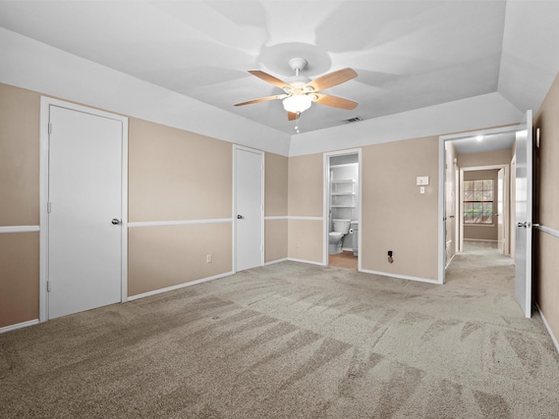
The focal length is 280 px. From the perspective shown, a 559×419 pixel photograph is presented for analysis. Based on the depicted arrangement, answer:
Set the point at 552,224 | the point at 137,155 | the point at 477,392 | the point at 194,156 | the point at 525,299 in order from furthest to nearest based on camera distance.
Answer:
the point at 194,156 → the point at 137,155 → the point at 525,299 → the point at 552,224 → the point at 477,392

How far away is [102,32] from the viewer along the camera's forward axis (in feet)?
7.75

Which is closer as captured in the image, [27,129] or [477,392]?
[477,392]

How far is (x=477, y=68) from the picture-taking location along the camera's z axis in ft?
9.21

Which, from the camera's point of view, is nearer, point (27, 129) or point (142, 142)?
point (27, 129)

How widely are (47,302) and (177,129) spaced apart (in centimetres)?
247

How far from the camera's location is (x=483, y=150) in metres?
6.99

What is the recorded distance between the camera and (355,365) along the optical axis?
196 centimetres

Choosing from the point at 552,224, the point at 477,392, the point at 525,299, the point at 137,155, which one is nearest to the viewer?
the point at 477,392

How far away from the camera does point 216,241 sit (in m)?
4.42

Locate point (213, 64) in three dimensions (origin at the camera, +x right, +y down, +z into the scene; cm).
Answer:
(-67, -149, 284)

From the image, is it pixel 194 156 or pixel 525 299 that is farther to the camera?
pixel 194 156

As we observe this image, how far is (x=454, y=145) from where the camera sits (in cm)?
626

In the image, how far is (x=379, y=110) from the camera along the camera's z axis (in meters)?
4.04

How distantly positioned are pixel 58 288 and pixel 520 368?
408 centimetres

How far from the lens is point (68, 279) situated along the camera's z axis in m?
2.94

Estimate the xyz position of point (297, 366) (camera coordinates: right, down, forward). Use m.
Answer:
(0.13, 1.13, 1.97)

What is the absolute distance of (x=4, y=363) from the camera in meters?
2.07

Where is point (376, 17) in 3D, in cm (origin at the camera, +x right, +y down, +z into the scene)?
(75, -148, 209)

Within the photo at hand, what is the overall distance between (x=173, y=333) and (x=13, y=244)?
1.69m

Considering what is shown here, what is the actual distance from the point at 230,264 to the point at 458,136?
3.98 m

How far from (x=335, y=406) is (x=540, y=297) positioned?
2.70m

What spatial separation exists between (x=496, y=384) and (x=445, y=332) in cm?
74
